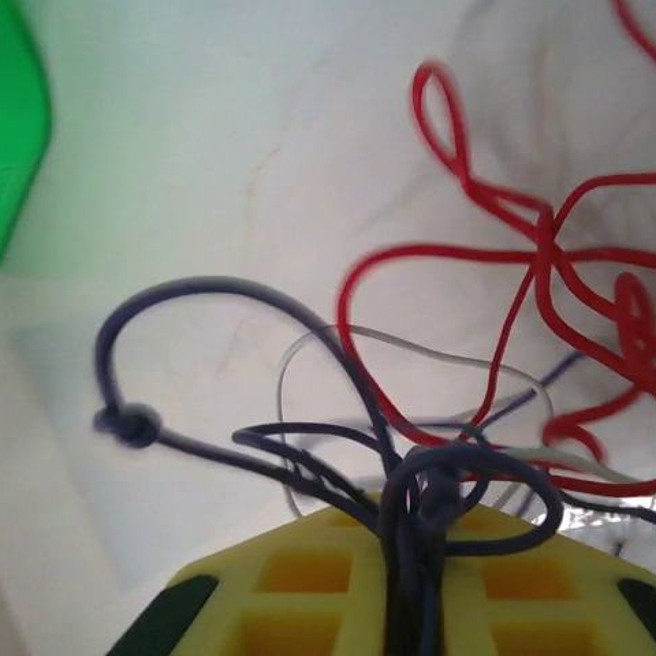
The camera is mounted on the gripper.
Homework: given the wrist camera view, must the robot's hand move up or down to point directly at the green basket at pixel x=11, y=103?
Up
Looking down the gripper's axis, how far ahead of the tips is the green basket at pixel x=11, y=103?
Around 0.181 m
Can you confirm the green basket at pixel x=11, y=103 lies to the right of the end effector? Reply YES or NO.
NO
